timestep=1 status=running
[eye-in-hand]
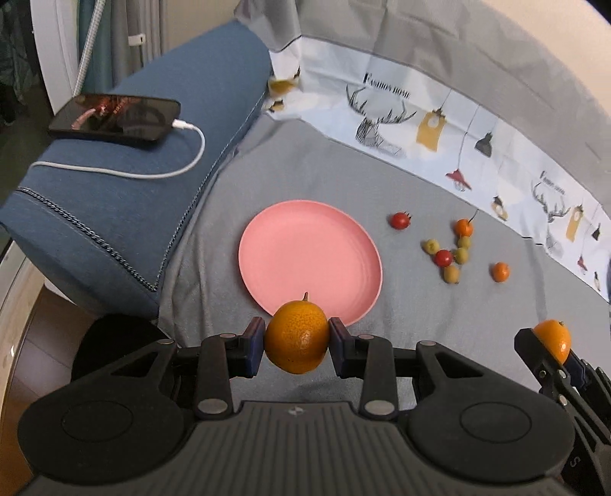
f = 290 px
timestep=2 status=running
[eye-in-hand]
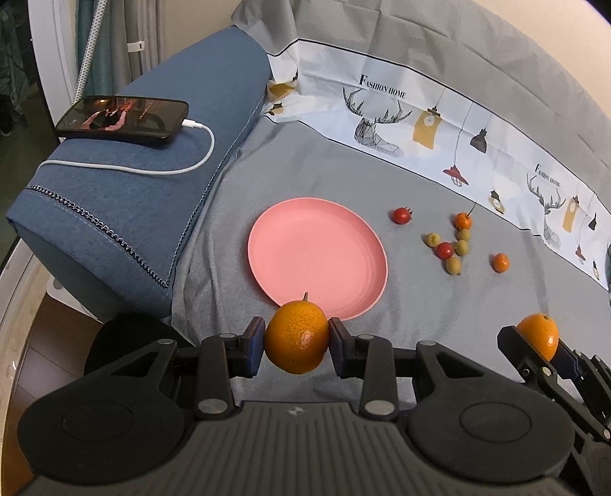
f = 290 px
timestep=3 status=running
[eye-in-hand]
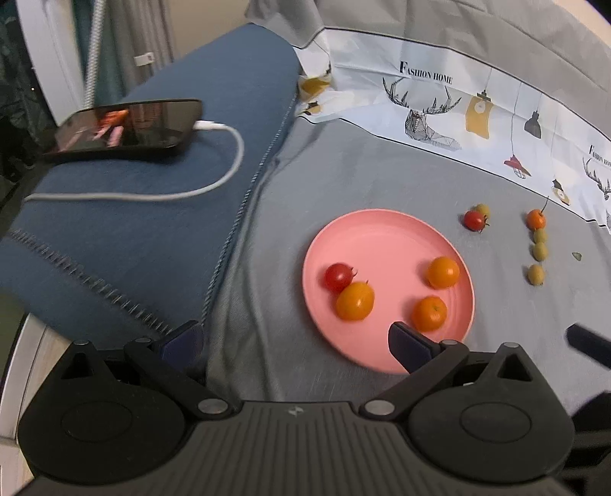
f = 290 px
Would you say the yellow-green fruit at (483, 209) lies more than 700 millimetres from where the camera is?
No

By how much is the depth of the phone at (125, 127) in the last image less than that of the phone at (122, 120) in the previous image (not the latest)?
53 millimetres

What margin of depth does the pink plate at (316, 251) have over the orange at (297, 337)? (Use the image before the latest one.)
Approximately 275 millimetres

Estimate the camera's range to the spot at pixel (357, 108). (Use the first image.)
Approximately 616 millimetres

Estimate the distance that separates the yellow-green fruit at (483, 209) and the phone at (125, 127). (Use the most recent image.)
Approximately 473 millimetres

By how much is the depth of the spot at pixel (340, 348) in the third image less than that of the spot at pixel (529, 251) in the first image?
282 millimetres

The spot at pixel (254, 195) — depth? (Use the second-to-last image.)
Approximately 425 millimetres

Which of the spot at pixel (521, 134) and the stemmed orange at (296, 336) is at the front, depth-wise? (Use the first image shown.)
The stemmed orange at (296, 336)

